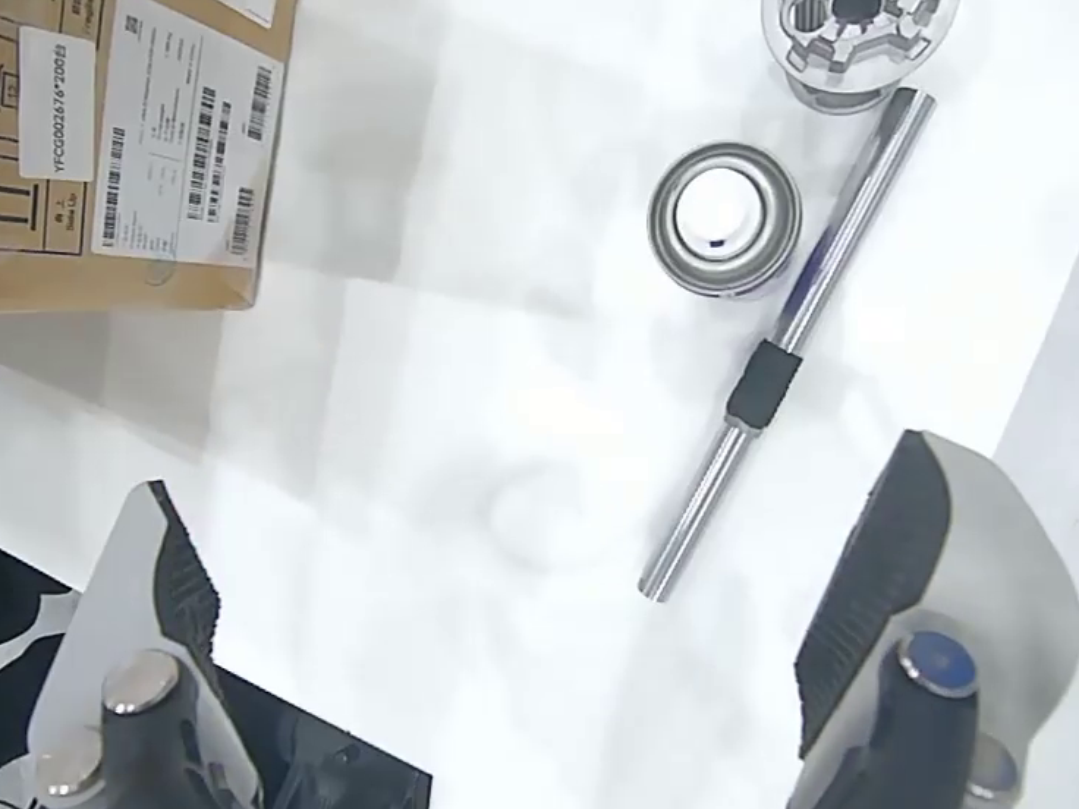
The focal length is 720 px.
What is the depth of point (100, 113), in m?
0.273
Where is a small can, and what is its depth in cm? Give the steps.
Location: (723, 214)
Endpoints: (724, 142), (724, 296)
Apparent size = 296 - 142 = 154 px
True size ≈ 4.3 cm
Distance from the camera = focal length · true size / apparent size = 720 · 4.3 / 154 = 20.1 cm
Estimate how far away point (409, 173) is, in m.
0.343
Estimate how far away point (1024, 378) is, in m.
0.266
